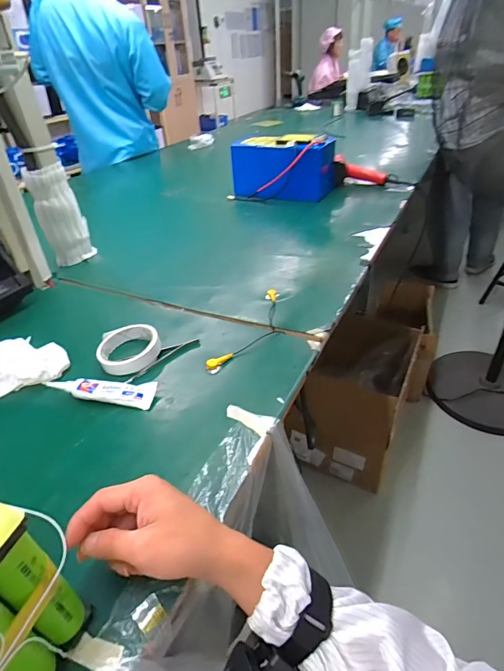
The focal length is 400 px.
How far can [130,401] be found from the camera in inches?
20.05

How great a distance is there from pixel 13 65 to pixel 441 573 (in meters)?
1.439

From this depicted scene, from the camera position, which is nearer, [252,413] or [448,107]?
[252,413]

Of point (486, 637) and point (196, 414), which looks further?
point (486, 637)

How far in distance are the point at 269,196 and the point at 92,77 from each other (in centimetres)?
90.8

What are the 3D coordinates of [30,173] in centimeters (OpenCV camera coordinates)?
(-41.2, -30.2, 74.0)

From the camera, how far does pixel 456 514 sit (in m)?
1.130

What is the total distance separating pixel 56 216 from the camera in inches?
31.40

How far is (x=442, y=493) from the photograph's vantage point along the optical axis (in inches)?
45.80

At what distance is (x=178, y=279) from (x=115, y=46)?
1130mm

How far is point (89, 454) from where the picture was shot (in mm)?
462

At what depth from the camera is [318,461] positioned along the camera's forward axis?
1178 millimetres

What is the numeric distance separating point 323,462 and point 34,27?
1738 millimetres

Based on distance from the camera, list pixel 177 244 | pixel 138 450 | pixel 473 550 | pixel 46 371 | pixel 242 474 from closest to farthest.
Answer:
pixel 242 474
pixel 138 450
pixel 46 371
pixel 177 244
pixel 473 550

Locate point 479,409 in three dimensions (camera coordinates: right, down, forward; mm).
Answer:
(773, 252, 1349)

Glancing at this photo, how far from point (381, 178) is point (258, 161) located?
0.351m

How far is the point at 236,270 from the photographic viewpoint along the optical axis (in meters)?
0.797

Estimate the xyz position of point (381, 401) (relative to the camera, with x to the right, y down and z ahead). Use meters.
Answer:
(0.321, 0.164, 0.987)

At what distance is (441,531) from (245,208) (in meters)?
1.061

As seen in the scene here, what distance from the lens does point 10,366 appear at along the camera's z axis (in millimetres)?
559

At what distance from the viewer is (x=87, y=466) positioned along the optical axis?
1.480 feet

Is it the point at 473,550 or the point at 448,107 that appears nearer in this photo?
the point at 473,550

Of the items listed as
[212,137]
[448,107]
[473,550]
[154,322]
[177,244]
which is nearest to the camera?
[154,322]
